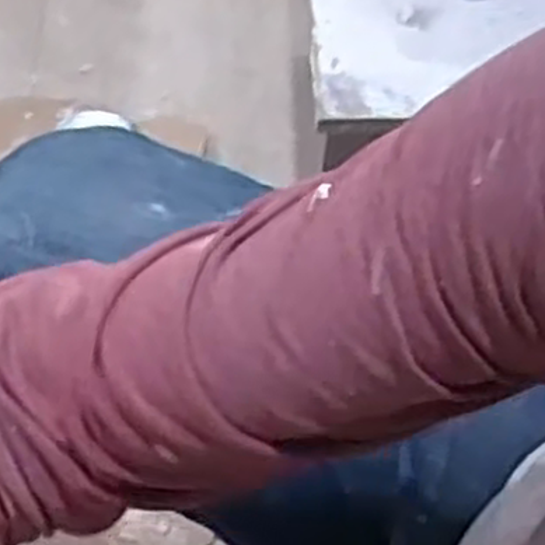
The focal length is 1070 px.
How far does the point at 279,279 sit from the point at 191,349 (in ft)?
0.112

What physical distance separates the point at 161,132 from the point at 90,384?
2.628 ft

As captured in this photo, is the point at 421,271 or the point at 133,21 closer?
the point at 421,271

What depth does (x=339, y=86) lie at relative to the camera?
2.679 feet

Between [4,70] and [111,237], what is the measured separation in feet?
2.426

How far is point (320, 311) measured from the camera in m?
0.310

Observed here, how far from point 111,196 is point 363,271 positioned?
267 mm

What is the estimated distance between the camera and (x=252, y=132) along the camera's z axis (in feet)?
3.757

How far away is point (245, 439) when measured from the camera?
33.4 centimetres

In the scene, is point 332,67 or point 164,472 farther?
point 332,67

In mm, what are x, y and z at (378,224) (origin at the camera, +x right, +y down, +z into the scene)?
(30, -13, 303)

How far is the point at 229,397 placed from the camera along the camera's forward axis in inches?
12.69

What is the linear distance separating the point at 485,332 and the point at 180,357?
9.0cm

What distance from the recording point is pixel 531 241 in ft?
0.918

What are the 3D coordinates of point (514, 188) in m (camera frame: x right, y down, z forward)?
(0.062, -0.022, 0.280)

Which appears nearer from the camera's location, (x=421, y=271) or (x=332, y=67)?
(x=421, y=271)

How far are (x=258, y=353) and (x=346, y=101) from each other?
520 mm

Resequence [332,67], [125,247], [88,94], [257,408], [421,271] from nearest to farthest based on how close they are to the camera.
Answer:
[421,271] < [257,408] < [125,247] < [332,67] < [88,94]

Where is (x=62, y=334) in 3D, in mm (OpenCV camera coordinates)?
(-67, 20, 339)

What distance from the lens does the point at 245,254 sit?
1.079 ft

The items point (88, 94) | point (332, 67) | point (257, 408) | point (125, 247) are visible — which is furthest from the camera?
point (88, 94)

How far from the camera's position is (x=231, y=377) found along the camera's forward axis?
32.0cm

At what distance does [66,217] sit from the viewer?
0.538m
